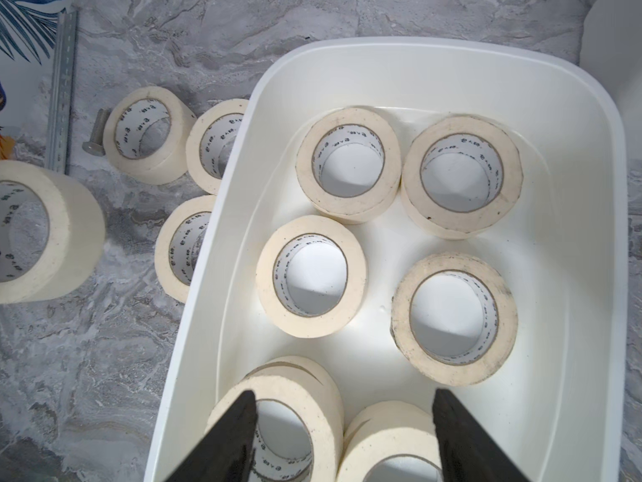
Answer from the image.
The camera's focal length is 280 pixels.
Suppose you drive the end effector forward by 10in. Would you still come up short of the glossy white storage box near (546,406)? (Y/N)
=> N
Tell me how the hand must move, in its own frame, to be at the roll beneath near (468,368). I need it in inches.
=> The hand-frame displacement from the fingertips to the roll beneath near (468,368) is 4.2in to the right, 4.6in down and 4.7in forward.
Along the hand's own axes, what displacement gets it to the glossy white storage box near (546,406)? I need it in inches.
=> Shift 6.8in to the right, 5.5in down and 4.0in forward.
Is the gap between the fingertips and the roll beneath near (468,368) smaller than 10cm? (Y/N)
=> N
